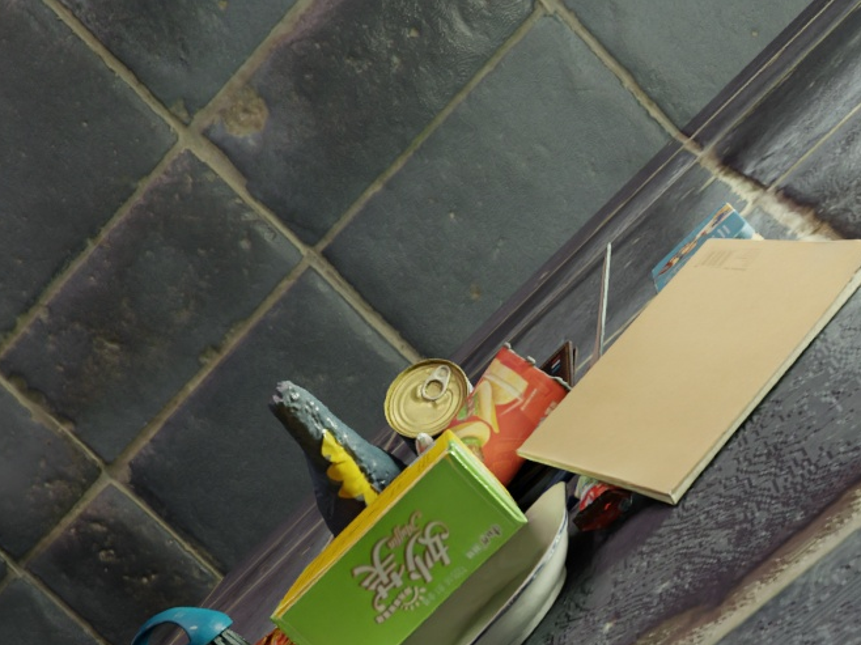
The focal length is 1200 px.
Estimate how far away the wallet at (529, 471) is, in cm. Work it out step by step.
Endpoints: (566, 340), (526, 506)
True size ≈ 14.3 cm
Apparent size = sqrt((566 - 526)^2 + (506 - 340)^2) = 171 px
Depth = focal length * true size / apparent size = 1200 * 14.3 / 171 = 100.4 cm
